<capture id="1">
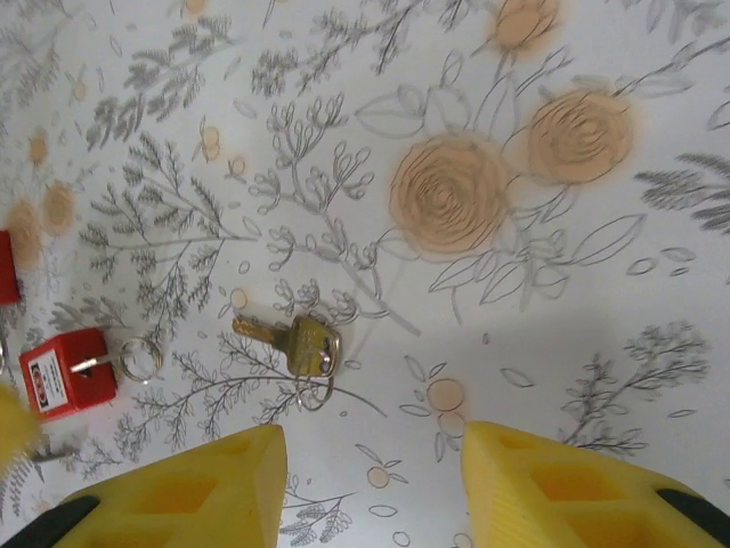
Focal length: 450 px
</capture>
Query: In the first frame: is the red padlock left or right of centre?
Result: Left.
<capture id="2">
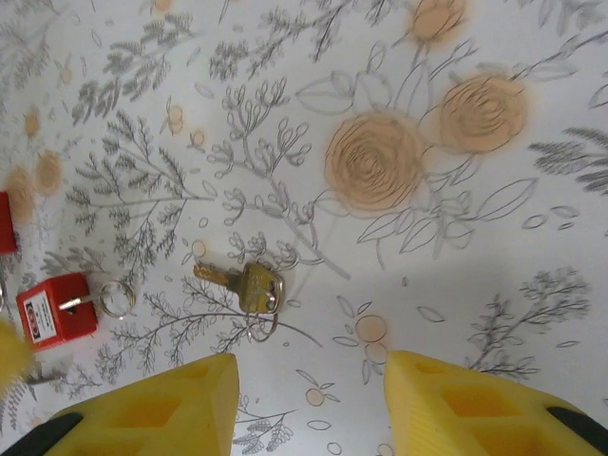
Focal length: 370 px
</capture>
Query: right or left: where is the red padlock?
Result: Left.
